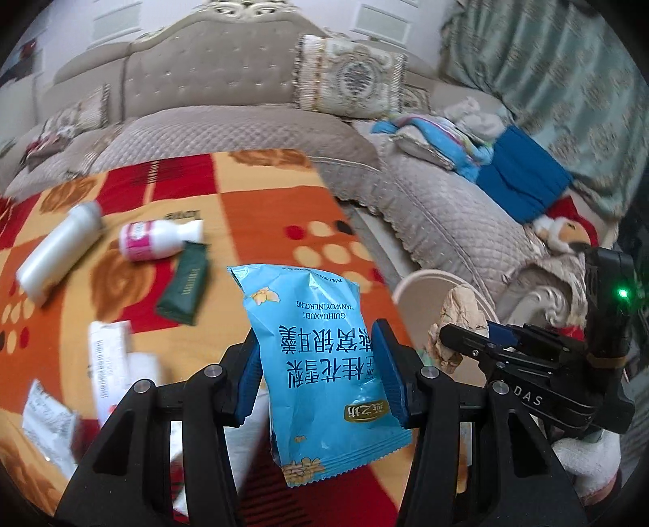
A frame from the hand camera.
The blue snack packet located at (x=324, y=357) is at a depth of 102 mm.
The distance from the camera to the dark green sachet located at (x=185, y=288) is 233 mm.
The distance from the camera to the patterned cushion located at (x=350, y=77) is 1130 mm.
The patterned cushion located at (x=350, y=77) and the dark green sachet located at (x=185, y=288) are 1454 mm apart.
Measured in 3D, the distance from the quilted beige sofa located at (x=211, y=81) to pixel (x=270, y=290) is 1530 mm.
